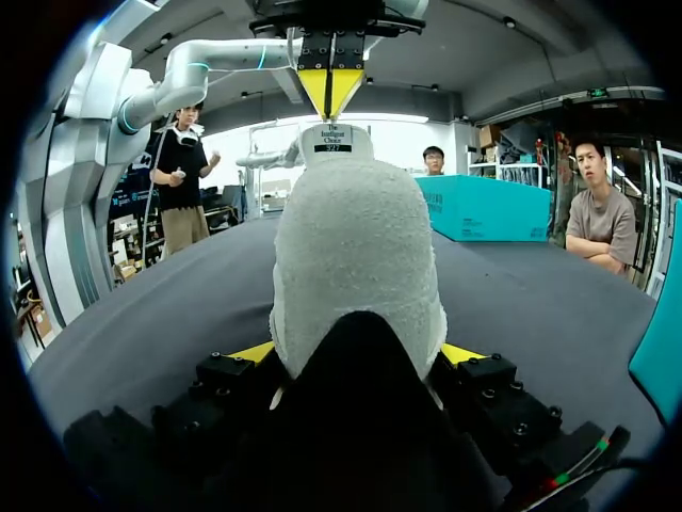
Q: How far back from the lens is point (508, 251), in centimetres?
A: 36.9cm
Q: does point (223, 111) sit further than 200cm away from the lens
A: Yes
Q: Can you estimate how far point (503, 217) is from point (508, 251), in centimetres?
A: 9.5cm
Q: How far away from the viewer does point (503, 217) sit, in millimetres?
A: 415mm
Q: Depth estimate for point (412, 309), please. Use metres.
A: 0.077m
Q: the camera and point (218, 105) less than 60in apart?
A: No
